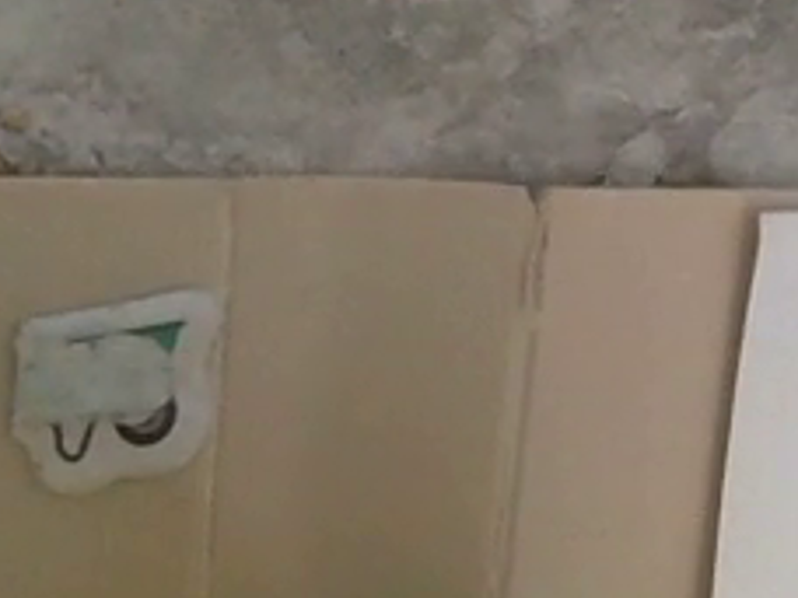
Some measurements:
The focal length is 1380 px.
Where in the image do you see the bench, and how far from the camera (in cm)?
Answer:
No bench in view, so I can't say.
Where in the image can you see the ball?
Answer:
I don't see the ball anywhere in the frame.
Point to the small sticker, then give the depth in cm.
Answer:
column 106, row 393, 8.3 cm
